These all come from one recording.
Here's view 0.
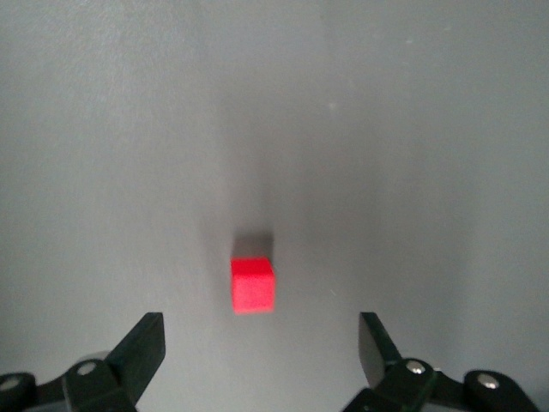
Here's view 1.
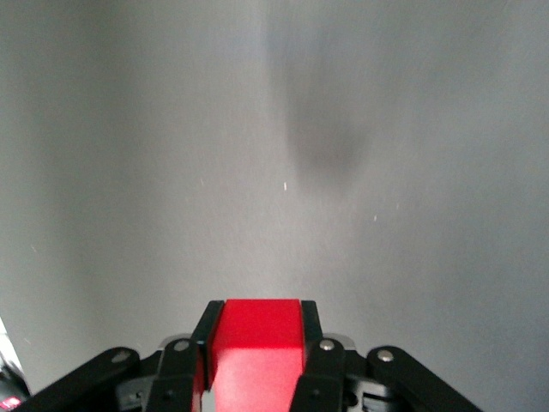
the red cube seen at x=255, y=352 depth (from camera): 129 mm
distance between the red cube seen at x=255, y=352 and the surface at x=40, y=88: 247 mm
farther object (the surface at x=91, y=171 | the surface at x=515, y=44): the surface at x=91, y=171
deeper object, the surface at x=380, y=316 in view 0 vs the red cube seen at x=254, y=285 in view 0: the surface at x=380, y=316 in view 0
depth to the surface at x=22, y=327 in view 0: 288 mm
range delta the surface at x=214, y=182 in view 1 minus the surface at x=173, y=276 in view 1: -38 mm
